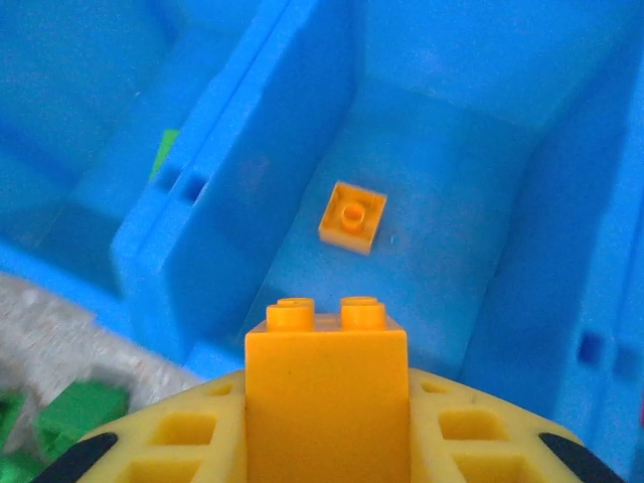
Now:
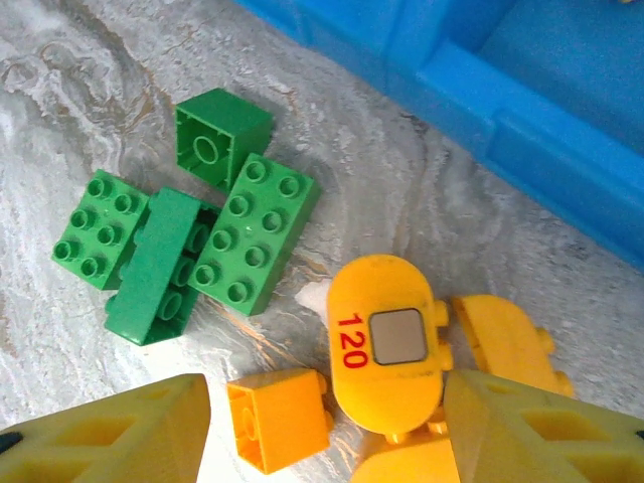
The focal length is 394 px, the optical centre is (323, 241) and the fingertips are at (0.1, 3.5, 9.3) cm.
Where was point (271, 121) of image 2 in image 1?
[125, 394]
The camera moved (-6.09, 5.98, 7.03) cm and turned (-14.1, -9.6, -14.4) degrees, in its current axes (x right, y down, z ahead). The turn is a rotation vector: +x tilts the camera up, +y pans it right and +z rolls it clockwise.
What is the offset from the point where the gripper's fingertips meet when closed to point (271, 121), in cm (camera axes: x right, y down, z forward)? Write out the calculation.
Same point in image 1: (125, 394)
Lens distortion: small
Corrected for the turn = (125, 394) rotated by (14.1, 9.6, 14.4) degrees = (192, 245)
Disparity in y = 245 − 121 = 124 px
Pixels from centre = 245 − 241 = 4 px
Depth = (focal length × move down − pixels from centre × move ahead) ÷ disparity = (394 × 5.98 − 4 × 7.03) ÷ 124 = (2356.12 − 28.12) ÷ 124 = 2328 ÷ 124 = 18.8 cm
Right of the camera = (x − centre x) × depth ÷ focal length = (271 − 323) × 18.8 ÷ 394 = -2.5 cm
Down from the camera = (y − centre y) × depth ÷ focal length = (121 − 241) × 18.8 ÷ 394 = -5.7 cm
Offset = (right, down, depth) − fingertips = (-2.5, -5.7, 18.8) − (0.1, 3.5, 9.3) = (-2.6, -9.2, 9.5) cm
Between the fingers? no
